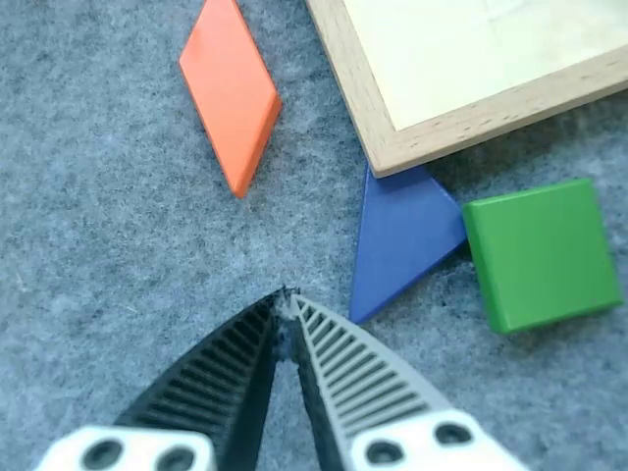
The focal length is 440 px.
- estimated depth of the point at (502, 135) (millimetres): 133
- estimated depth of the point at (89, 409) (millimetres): 147
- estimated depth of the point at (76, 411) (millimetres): 148
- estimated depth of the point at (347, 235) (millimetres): 138
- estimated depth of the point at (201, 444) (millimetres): 71
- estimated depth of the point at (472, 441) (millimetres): 73
